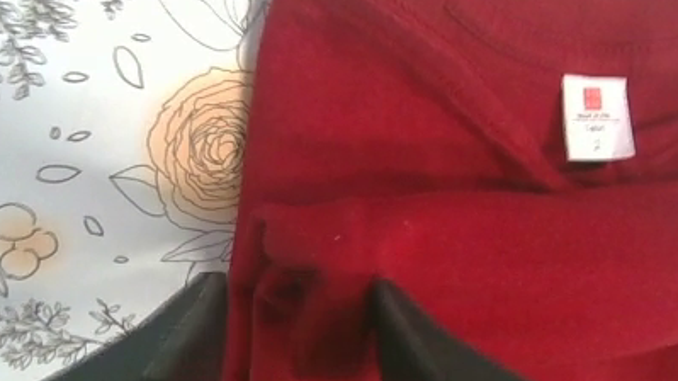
> right or left: the red cloth @ column 622, row 281 position relative to gripper in the photo?
right
> If the red cloth @ column 622, row 281 had to go to where the white label @ column 595, row 102 is, what would the move be in the camera's left/right, up/down and forward/back directions? Give it in cm.
0.2 to the left, 5.3 up, 1.4 forward
